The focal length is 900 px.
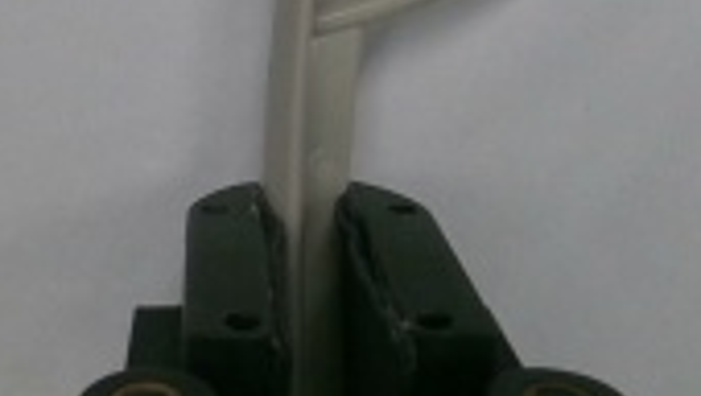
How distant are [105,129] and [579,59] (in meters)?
0.057

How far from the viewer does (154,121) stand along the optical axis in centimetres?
10.3

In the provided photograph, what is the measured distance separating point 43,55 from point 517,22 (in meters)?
0.057

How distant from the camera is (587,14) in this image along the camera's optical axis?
0.355 ft

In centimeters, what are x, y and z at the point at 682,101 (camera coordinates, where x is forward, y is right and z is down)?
(11.1, 3.8, -1.1)

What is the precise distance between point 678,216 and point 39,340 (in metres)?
0.076

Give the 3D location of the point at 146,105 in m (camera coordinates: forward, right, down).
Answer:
(0.109, -0.026, -0.012)

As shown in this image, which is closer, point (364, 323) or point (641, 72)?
point (364, 323)

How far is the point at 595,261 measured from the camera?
0.353 ft

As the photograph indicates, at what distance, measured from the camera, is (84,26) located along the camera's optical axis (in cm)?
10.9

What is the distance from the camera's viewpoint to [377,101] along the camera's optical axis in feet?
0.348

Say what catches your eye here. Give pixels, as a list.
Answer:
- hanger (323, 129)

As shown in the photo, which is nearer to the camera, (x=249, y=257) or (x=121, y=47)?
(x=249, y=257)

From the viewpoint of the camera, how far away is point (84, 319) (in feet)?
0.317

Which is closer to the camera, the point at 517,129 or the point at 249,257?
the point at 249,257

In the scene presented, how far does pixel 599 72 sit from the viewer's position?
0.109m

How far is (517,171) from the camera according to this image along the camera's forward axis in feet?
0.358
